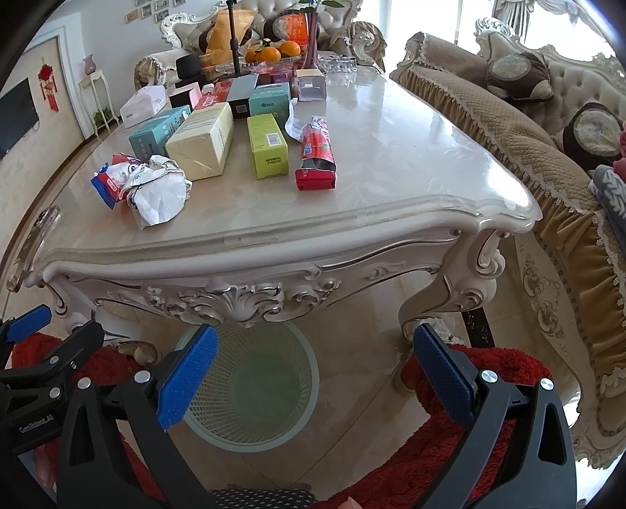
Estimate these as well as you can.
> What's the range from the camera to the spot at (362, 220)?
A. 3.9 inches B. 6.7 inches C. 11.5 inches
B
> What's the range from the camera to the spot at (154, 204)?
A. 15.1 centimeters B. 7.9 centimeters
A
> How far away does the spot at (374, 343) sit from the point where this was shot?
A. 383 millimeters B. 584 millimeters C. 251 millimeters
B
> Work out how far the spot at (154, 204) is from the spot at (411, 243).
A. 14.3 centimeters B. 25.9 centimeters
B
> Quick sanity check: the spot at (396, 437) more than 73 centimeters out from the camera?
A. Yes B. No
B
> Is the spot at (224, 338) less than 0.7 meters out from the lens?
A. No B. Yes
B
